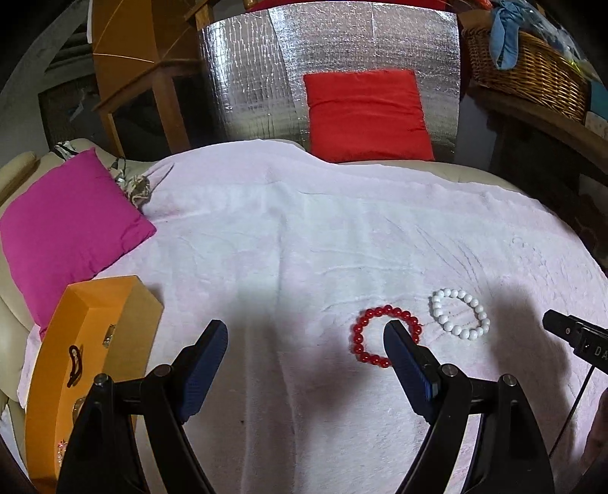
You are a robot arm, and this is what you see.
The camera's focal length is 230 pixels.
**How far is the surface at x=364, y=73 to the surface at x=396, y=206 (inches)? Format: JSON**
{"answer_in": 24.9}

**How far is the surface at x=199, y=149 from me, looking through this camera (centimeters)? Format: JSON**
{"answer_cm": 58.5}

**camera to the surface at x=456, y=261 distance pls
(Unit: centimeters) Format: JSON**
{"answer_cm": 24.9}

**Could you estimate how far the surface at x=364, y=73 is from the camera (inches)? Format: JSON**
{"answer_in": 23.8}

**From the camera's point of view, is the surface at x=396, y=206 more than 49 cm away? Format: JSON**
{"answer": false}

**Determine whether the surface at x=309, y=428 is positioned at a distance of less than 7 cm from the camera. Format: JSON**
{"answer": false}

